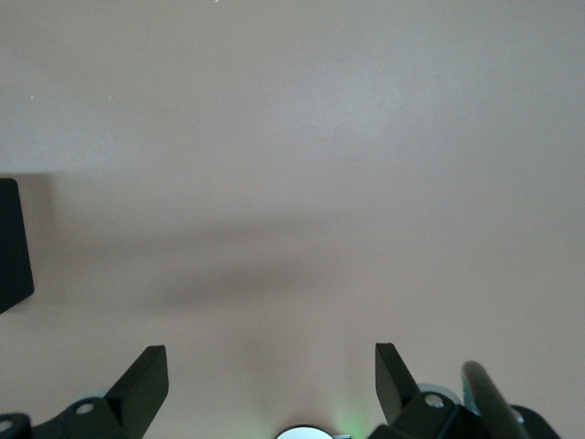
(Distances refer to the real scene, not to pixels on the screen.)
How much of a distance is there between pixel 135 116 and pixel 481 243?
0.631 meters

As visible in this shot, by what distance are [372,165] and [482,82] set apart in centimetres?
21.4

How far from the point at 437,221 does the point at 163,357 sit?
1.799 feet

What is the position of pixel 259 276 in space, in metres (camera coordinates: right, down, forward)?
(-0.064, 0.101, 0.640)

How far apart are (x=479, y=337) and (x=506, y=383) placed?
0.355 feet

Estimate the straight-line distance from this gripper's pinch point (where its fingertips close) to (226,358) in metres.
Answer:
0.561

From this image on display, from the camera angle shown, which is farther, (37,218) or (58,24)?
(37,218)

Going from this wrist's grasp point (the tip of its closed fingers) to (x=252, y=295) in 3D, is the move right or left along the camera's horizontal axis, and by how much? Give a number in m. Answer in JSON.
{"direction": "left", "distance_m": 0.066}

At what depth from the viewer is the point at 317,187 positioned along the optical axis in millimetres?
604

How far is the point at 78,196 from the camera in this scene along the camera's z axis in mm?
630

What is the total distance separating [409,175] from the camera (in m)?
0.592

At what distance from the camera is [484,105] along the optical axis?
0.564 meters

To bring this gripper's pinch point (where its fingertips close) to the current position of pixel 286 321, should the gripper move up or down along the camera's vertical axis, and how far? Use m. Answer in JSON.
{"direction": "down", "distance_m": 0.126}

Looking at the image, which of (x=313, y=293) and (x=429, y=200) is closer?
(x=429, y=200)

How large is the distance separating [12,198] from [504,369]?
0.936 metres

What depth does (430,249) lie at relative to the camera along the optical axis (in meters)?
0.613

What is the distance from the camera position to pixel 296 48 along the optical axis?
22.21 inches

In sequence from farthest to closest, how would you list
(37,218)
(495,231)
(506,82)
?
(37,218)
(495,231)
(506,82)

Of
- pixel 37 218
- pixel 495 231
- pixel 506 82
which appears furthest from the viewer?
pixel 37 218

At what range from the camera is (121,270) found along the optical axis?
65.2cm

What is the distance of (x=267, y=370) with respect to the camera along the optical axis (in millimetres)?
674

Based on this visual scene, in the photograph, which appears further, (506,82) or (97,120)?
(97,120)

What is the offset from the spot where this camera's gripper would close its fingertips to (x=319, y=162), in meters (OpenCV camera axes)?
(0.052, -0.158, 0.432)

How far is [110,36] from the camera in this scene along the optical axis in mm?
577

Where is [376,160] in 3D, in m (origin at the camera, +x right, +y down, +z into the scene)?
(0.136, -0.101, 0.591)

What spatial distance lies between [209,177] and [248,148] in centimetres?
8.4

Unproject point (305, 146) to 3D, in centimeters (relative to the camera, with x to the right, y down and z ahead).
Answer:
(1.8, -12.4, 59.3)
